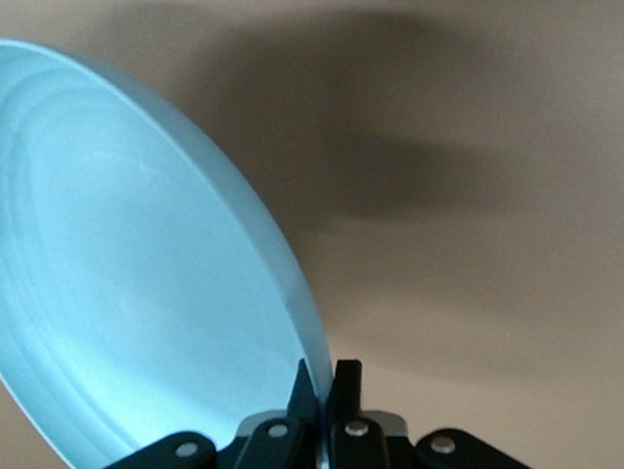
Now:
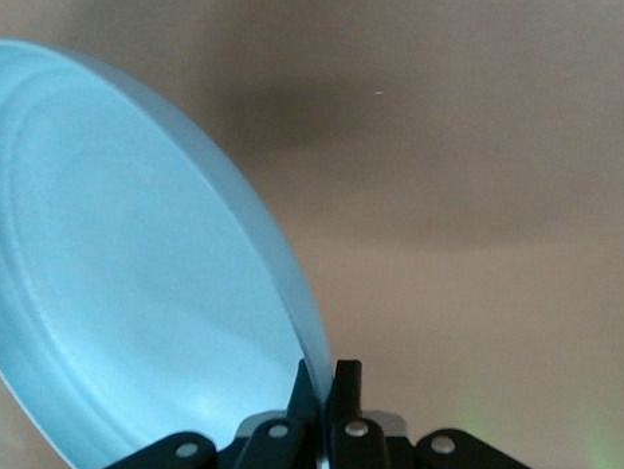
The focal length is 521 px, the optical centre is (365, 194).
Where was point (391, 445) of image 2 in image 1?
on the gripper
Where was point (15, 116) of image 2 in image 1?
moved
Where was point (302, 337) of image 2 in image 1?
moved
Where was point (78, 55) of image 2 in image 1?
moved
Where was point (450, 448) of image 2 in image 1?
on the gripper
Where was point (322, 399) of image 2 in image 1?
on the gripper
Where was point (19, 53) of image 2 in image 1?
moved
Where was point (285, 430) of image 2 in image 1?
on the gripper
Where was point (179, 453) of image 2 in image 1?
on the gripper
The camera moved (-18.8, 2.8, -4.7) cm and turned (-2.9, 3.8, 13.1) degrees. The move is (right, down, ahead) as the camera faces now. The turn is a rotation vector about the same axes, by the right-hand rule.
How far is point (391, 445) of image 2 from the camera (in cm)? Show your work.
Match in image 1: it moves with the camera, so can't triangulate
Estimated depth ≈ 11.8 cm
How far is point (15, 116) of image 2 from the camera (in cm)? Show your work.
Match in image 1: it moved, so can't triangulate
Estimated depth ≈ 17.8 cm
